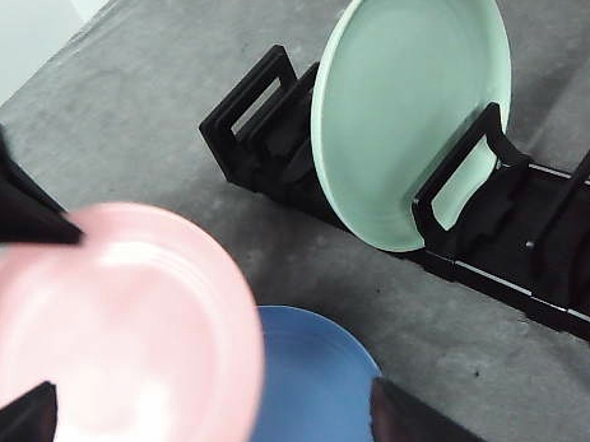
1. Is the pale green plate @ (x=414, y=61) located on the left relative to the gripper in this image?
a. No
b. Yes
a.
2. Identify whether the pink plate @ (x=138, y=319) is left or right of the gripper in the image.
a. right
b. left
b.
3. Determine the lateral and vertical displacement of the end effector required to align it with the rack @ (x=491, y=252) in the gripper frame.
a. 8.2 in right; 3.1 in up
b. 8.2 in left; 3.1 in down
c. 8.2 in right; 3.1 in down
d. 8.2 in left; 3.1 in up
c.
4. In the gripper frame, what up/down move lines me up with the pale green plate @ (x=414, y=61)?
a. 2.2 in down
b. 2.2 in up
b.
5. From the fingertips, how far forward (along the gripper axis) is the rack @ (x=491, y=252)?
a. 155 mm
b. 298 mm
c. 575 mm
b.
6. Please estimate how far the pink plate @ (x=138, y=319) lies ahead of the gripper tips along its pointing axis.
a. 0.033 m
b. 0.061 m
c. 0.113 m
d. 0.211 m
d.
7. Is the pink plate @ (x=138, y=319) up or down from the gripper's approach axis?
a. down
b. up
a.
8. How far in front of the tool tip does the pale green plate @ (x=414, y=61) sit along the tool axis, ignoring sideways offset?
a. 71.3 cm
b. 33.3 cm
b.
